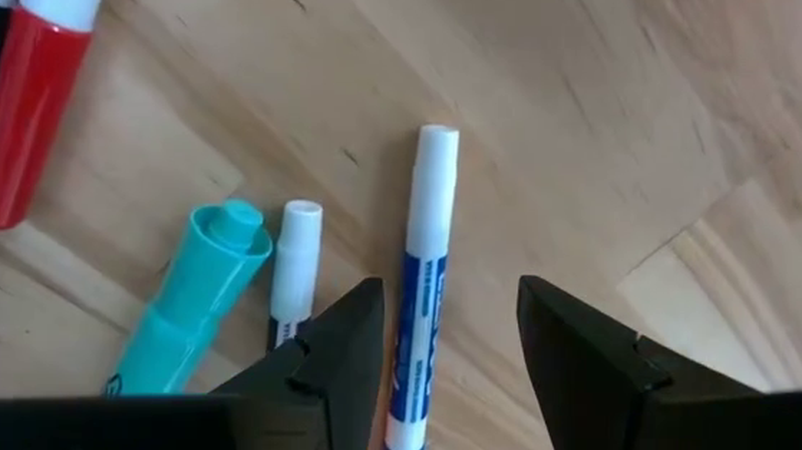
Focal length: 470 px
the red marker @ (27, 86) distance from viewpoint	8.7 cm
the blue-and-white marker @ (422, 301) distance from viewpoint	11.1 cm
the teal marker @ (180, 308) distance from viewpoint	10.2 cm
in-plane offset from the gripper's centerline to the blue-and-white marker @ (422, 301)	Left 0.8 cm, down 0.2 cm
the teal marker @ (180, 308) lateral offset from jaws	Left 6.1 cm
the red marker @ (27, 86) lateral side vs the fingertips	Left
